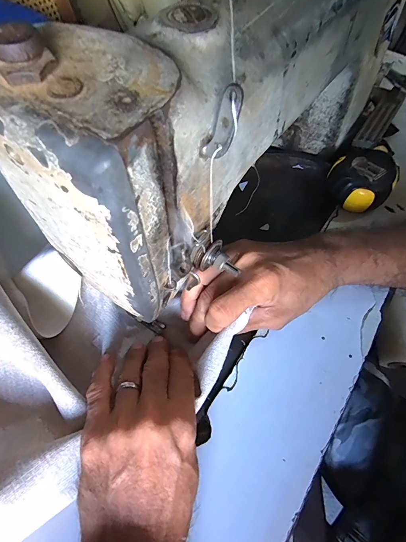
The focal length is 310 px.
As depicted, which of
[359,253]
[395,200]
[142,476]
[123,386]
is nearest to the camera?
[142,476]

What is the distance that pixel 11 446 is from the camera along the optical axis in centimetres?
24.5

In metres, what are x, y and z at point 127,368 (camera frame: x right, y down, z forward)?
(-0.062, 0.079, 0.253)

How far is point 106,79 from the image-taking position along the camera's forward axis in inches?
4.00

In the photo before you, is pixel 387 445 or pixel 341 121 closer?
pixel 341 121

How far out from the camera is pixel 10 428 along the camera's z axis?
256 mm

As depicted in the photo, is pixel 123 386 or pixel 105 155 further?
pixel 123 386

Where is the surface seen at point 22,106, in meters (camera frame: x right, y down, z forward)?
(-0.055, -0.050, 0.095)

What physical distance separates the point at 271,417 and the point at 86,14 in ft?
5.251

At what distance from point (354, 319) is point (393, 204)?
0.556ft

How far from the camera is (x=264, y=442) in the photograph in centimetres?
25.8

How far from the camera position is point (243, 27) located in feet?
0.453

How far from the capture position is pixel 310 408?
270mm

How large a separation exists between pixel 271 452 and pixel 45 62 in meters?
0.286

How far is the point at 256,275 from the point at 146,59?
0.168m

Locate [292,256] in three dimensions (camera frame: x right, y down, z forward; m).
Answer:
(0.078, -0.013, 0.269)

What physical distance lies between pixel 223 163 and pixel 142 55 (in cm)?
5.9

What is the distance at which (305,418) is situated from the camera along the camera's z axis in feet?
0.874

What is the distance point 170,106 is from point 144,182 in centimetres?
2.5

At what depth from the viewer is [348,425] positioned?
17.62 inches

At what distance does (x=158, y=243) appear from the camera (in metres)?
0.139

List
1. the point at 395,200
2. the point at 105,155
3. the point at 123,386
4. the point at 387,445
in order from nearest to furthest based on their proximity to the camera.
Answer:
the point at 105,155 → the point at 123,386 → the point at 395,200 → the point at 387,445
